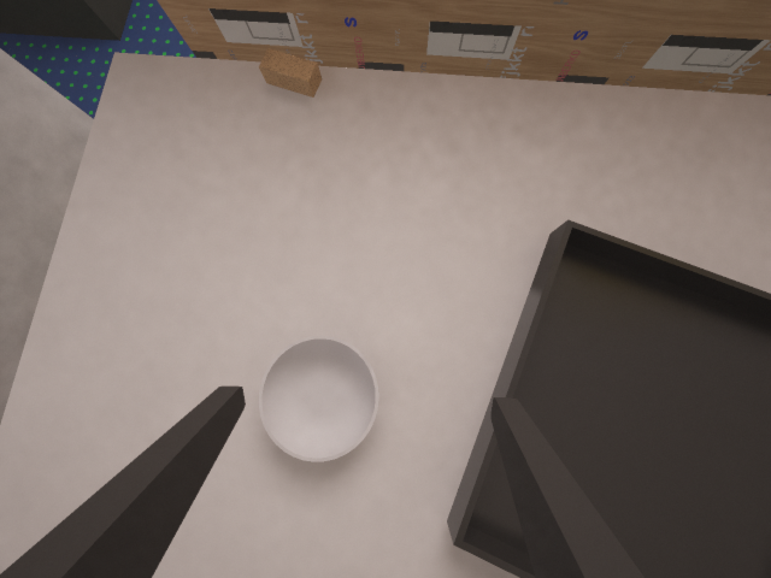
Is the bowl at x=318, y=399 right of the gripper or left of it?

Relative to the end effector, the bowl at x=318, y=399 falls on the left.

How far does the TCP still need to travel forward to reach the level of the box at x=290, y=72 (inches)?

The forward distance from the fingertips along the gripper's axis to the box at x=290, y=72 is 13.3in.

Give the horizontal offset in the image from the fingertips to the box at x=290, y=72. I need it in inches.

Measured sideways from the fingers, the position of the box at x=290, y=72 is 4.6in to the left.

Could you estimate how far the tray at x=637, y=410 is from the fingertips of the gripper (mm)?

The tray at x=637, y=410 lies roughly 329mm from the fingertips.

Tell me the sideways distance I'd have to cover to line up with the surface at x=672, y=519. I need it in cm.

Seen from the wrist camera, the surface at x=672, y=519 is offset from the fingertips by 25.5cm to the right.

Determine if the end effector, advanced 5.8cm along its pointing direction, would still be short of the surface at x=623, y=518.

Yes.

